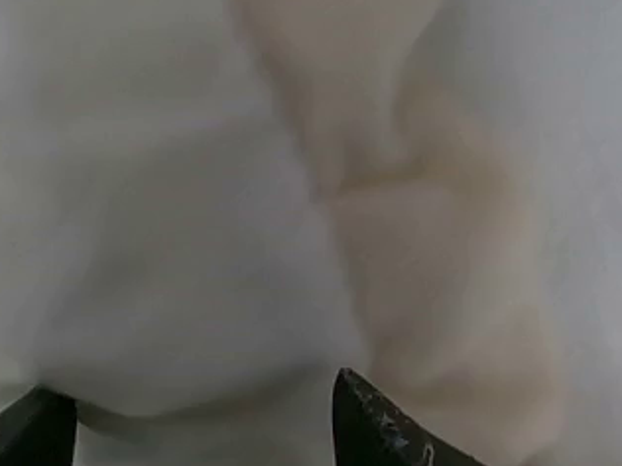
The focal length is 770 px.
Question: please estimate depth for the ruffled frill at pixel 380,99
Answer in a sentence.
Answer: In camera coordinates, the ruffled frill at pixel 380,99 has a depth of 0.138 m.

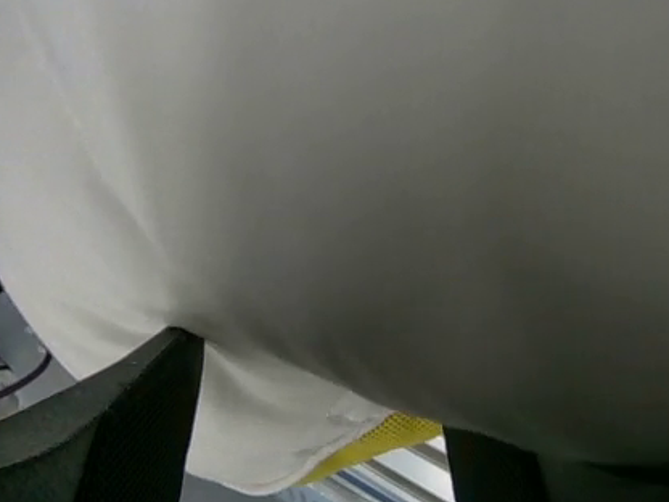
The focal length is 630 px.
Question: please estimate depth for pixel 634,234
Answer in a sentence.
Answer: In camera coordinates, pixel 634,234 has a depth of 0.067 m.

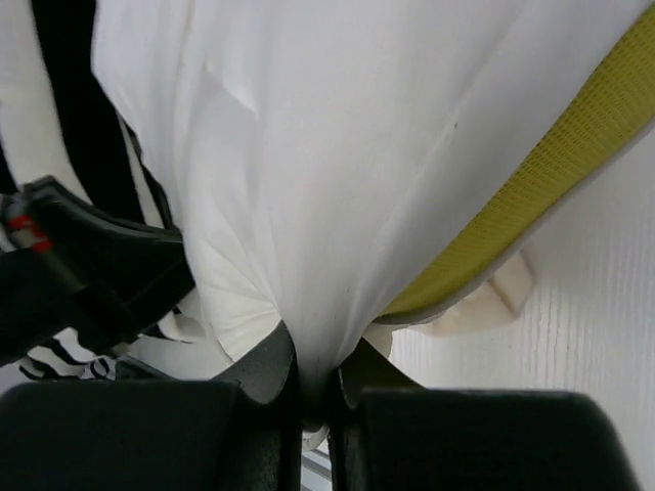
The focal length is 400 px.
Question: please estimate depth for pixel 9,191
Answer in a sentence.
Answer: In camera coordinates, pixel 9,191 has a depth of 0.405 m.

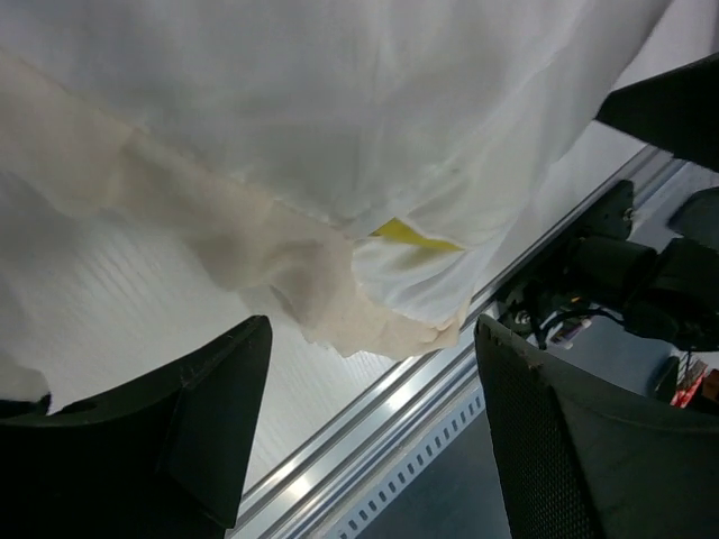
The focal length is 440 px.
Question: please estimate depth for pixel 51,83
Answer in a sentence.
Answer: In camera coordinates, pixel 51,83 has a depth of 0.149 m.

